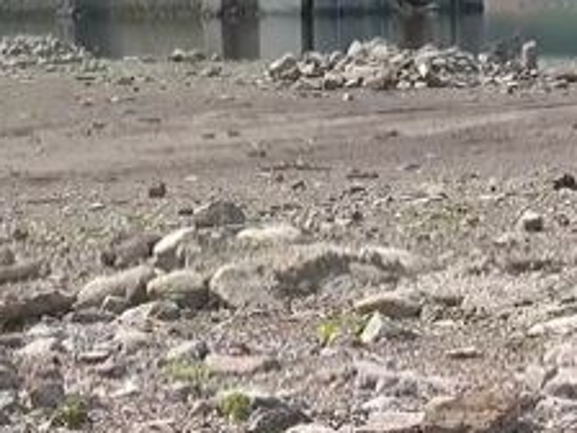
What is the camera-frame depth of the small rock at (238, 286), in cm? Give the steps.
Edges: (208, 284), (273, 284)
Physical span across the line of sight ≈ 34.2 cm
Apparent span = 273 - 208 = 65 px
Focal length ≈ 1970 px
Depth = focal length * physical span / apparent span = 1970 * 34.2 / 65 = 1036.5 cm
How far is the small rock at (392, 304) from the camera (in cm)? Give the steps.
Edges: (354, 303), (421, 311)
Physical span across the line of sight ≈ 33.7 cm
Apparent span = sqrt((421 - 354)^2 + (311 - 303)^2) = 67 px
Depth = focal length * physical span / apparent span = 1970 * 33.7 / 67 = 990.9 cm
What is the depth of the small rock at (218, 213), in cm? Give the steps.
Edges: (190, 215), (244, 211)
Physical span across the line of sight ≈ 36.4 cm
Apparent span = sqrt((244 - 190)^2 + (215 - 211)^2) = 54 px
Depth = focal length * physical span / apparent span = 1970 * 36.4 / 54 = 1327.9 cm
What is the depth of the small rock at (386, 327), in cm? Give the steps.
Edges: (358, 338), (413, 329)
Physical span across the line of sight ≈ 26.4 cm
Apparent span = sqrt((413 - 358)^2 + (338 - 329)^2) = 56 px
Depth = focal length * physical span / apparent span = 1970 * 26.4 / 56 = 928.7 cm
